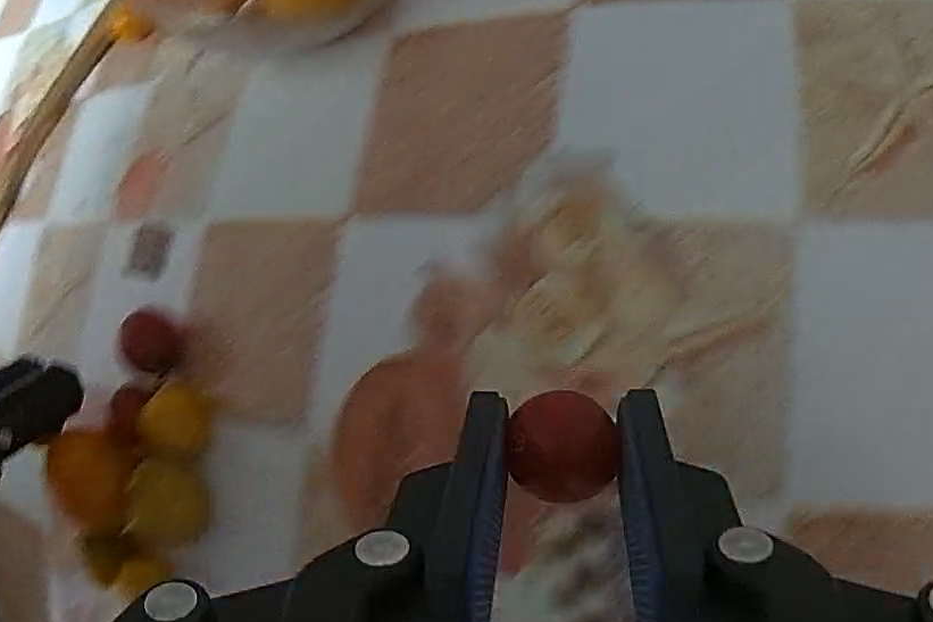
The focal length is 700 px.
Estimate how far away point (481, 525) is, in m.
0.082
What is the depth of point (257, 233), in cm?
21.5
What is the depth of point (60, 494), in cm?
17.3
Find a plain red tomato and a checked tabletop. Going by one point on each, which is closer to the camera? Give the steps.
Plain red tomato: at (561, 447), depth: about 11.5 cm
Checked tabletop: at (690, 100), depth: about 17.9 cm
Depths: 11.5 < 17.9
Answer: plain red tomato
